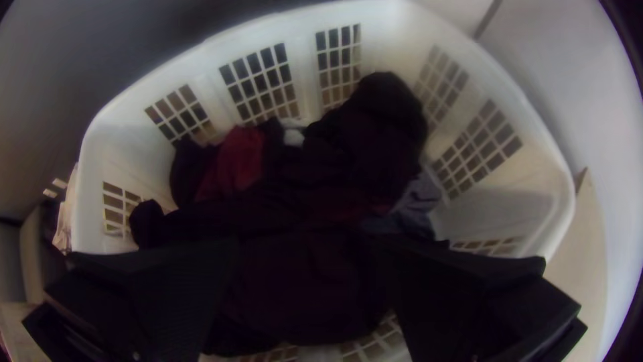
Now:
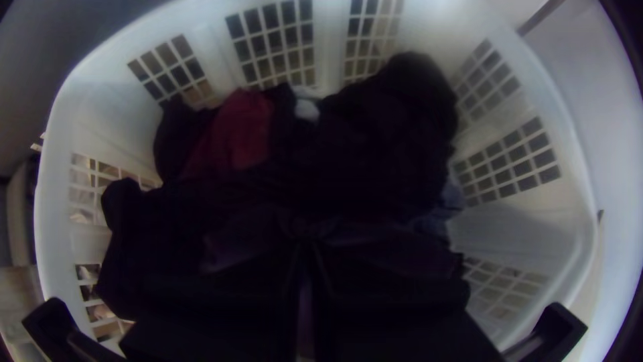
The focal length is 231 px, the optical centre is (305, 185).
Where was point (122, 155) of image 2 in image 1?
[143, 187]
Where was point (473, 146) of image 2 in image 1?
[444, 143]
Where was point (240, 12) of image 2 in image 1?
[230, 63]
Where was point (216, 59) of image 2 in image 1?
[216, 103]
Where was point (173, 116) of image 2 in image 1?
[184, 152]
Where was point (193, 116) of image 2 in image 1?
[201, 151]
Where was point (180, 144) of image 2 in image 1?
[192, 174]
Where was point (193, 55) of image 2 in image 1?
[197, 101]
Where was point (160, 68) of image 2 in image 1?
[171, 113]
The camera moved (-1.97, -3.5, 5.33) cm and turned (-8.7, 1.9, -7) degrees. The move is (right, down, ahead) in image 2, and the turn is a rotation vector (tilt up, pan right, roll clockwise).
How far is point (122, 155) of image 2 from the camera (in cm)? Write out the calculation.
Match in image 1: (143, 187)
Lens distortion: too large to triangulate
Estimated depth ~ 23.6 cm
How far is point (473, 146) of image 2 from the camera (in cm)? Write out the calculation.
Match in image 1: (444, 143)
Lens distortion: too large to triangulate
Estimated depth ~ 27.9 cm
